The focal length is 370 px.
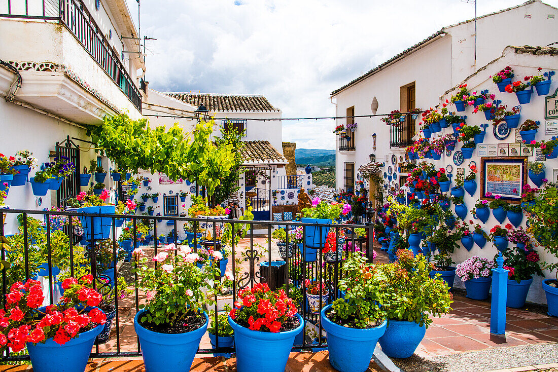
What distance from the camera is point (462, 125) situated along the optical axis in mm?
7223

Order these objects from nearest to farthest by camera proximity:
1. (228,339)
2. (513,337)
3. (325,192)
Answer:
(228,339) → (513,337) → (325,192)

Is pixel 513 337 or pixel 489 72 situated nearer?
pixel 513 337

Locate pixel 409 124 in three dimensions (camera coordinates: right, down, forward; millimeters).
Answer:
(4311, -2034, 12141)

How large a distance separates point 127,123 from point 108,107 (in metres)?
0.80

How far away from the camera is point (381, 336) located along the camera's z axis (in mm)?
3211

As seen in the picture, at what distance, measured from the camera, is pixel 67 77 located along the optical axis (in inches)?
160

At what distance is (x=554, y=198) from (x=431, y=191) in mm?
2836

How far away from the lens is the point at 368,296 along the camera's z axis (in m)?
2.92

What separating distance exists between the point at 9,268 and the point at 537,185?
688 cm

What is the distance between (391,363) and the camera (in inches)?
117

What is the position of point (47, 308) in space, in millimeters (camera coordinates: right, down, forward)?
(-1592, 844, 2535)

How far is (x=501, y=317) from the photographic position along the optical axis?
438 cm

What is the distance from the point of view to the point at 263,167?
54.1ft

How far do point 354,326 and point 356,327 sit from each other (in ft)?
0.07

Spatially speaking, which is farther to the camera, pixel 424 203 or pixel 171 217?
pixel 424 203

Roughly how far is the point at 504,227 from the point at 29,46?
743 centimetres

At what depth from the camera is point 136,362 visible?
2.83 metres

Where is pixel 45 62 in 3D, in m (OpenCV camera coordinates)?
(-2.52, -1.34, 3.97)

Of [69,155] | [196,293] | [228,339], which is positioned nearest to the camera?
[196,293]

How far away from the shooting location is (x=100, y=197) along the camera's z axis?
5.92 meters

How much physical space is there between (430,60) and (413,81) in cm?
99
